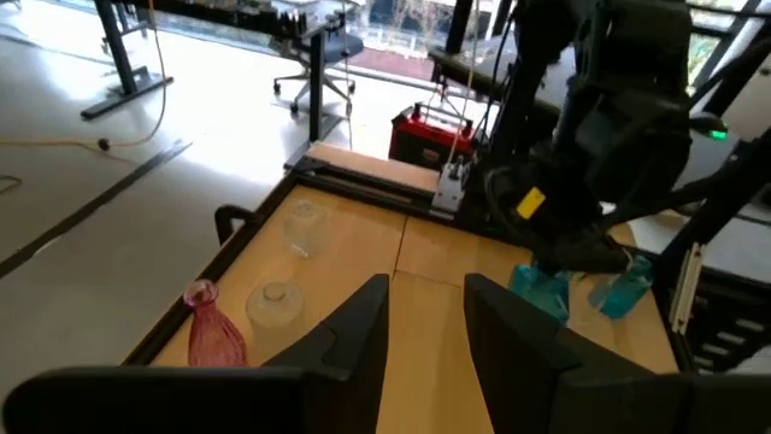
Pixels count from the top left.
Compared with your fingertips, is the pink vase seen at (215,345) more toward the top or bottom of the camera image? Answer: bottom
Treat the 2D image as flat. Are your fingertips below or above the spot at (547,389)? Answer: above
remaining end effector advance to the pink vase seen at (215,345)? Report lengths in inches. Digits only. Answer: 10.8
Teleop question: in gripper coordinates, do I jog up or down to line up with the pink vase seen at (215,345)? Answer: down
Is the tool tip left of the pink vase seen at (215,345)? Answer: no
